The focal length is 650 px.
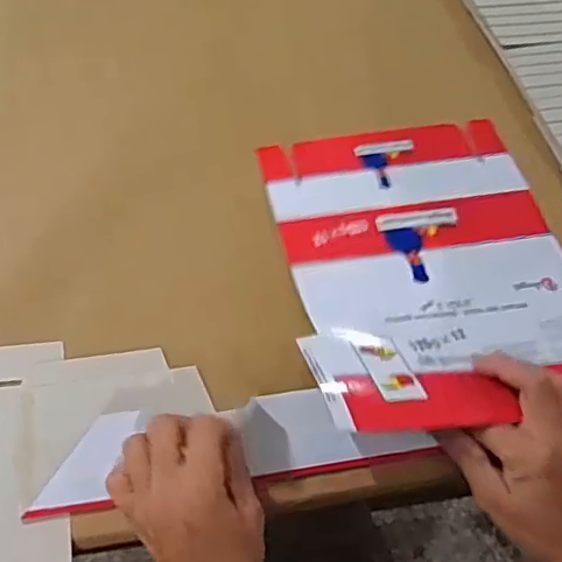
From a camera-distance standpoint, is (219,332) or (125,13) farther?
(125,13)

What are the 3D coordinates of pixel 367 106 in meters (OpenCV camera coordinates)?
(0.088, -0.183, 0.685)

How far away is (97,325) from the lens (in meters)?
0.512

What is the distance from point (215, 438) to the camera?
1.408 feet

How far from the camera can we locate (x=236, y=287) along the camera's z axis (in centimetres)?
53.8

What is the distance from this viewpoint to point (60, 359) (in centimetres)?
49.2

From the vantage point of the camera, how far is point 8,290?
1.677 feet

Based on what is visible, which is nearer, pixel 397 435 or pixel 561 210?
pixel 397 435

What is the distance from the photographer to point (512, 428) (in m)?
0.484

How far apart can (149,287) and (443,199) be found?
0.276 m

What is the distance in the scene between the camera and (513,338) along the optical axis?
550 millimetres

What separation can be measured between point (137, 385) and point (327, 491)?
153mm

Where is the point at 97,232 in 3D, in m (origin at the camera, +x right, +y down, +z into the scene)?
(-0.161, -0.042, 0.551)

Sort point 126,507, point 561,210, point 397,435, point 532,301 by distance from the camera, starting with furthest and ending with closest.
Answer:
point 561,210 > point 532,301 > point 397,435 > point 126,507

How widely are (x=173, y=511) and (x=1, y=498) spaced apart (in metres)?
0.130

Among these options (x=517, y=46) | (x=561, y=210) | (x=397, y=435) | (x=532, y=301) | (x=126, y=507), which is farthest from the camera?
(x=517, y=46)

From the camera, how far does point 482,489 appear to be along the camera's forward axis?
489mm

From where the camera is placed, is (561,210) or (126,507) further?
(561,210)

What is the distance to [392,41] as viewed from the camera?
2.379 ft

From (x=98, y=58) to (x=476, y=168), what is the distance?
1.285 ft

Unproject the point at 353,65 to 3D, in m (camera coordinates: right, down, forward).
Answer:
(0.077, -0.233, 0.703)

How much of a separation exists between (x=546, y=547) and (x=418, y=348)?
14.5 cm

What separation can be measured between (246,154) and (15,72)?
0.829 feet
